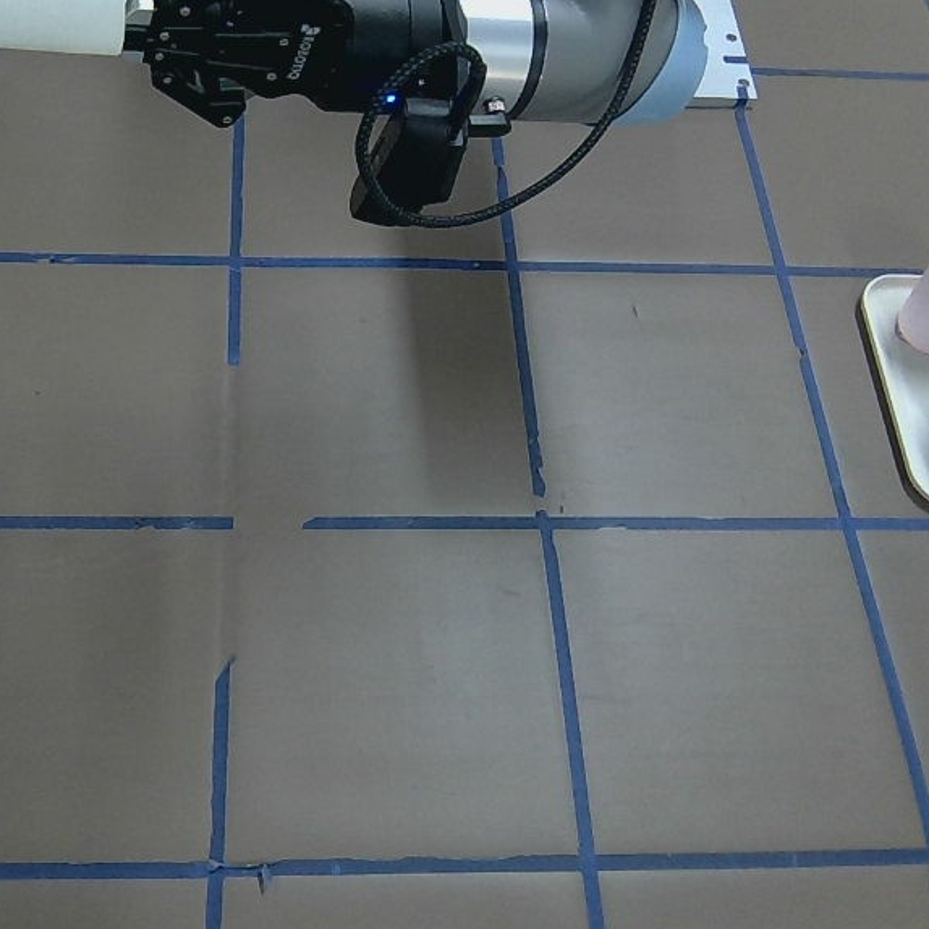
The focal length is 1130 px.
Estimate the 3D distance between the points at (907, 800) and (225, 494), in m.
0.522
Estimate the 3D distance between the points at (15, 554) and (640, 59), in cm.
55.1
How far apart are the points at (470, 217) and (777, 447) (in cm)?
32.5
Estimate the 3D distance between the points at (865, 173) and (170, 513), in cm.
71.0
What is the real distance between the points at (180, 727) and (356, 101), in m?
0.450
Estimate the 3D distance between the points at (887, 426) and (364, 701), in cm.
48.2
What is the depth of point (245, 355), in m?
0.922
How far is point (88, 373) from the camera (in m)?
0.909
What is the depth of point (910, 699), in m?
0.806
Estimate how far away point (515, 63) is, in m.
0.570
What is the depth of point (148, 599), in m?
0.819
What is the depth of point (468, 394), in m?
0.912
